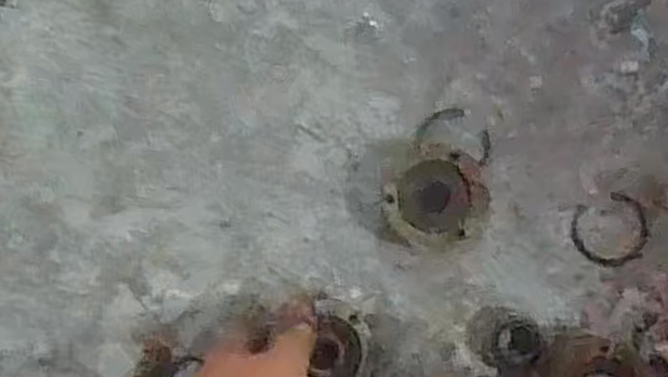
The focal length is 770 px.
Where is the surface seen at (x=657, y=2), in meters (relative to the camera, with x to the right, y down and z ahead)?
(0.218, -0.125, 0.520)

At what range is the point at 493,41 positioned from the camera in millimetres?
526

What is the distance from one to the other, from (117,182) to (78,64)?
9.2 cm

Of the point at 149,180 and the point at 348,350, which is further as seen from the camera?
the point at 149,180

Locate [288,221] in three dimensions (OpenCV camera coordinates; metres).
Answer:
(-0.031, 0.022, 0.526)

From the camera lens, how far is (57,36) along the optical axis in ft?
1.84

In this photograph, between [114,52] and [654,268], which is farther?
[114,52]

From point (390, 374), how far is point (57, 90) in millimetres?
306

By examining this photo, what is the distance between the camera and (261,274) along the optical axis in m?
0.52

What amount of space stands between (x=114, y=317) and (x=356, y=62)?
9.46 inches

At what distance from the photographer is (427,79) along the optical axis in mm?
529

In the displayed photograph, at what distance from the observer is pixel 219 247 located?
527 millimetres

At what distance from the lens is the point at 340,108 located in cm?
53.4

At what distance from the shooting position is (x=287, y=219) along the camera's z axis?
0.53 meters

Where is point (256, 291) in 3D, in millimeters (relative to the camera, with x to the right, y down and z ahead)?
(-52, 70, 521)

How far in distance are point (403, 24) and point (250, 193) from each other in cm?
15.7

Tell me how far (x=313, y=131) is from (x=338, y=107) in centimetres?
2.4

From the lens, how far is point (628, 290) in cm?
49.8

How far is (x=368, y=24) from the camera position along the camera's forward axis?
539mm

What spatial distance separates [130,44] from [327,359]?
0.26 m
